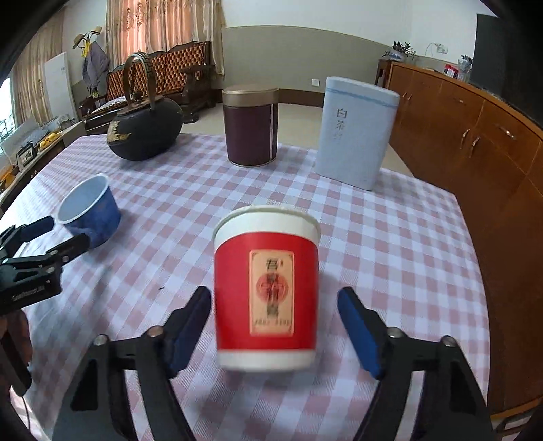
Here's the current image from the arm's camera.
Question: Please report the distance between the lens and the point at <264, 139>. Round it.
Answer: About 24 centimetres from the camera.

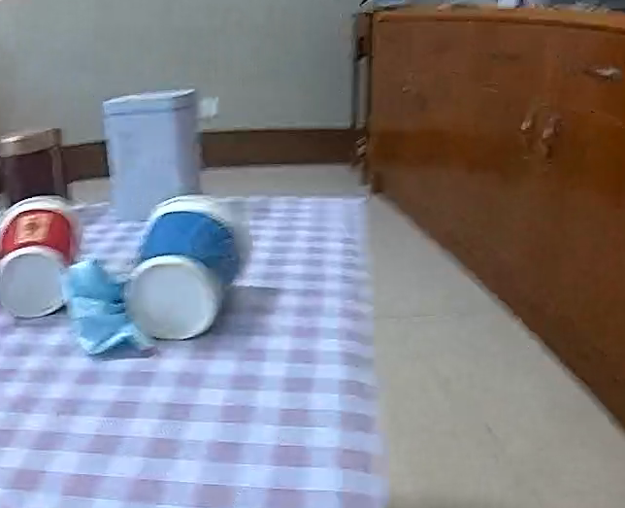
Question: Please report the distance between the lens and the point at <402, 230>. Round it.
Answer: About 204 centimetres from the camera.

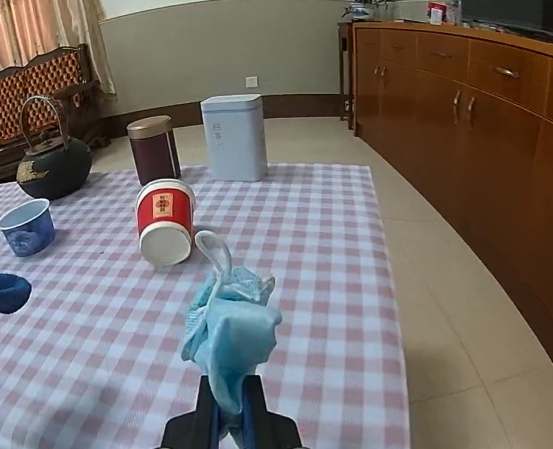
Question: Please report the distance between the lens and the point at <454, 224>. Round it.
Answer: About 129 centimetres from the camera.

